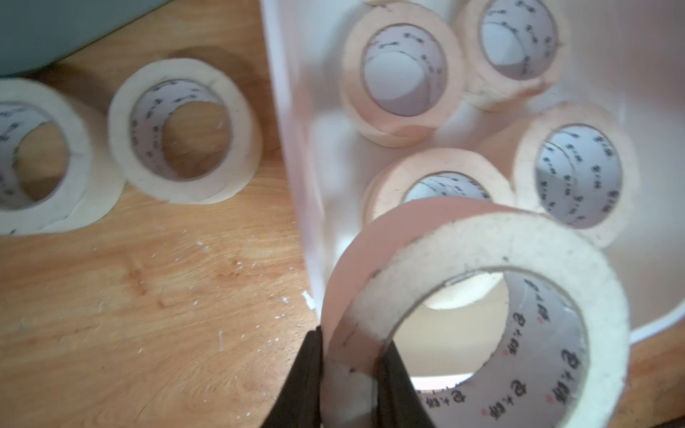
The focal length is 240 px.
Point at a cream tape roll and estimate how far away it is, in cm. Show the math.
Location: (170, 83)
Endpoints: (125, 173), (242, 94)
Size in the image = sqrt((242 - 125)**2 + (173 - 94)**2) = 141 px
Actual size ~ 11.4 cm
Depth = focal length * actual size / size in the image = 240 * 11.4 / 141 = 19.4 cm
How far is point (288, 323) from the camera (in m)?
0.244
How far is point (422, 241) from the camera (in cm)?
6.9
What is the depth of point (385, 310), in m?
0.072
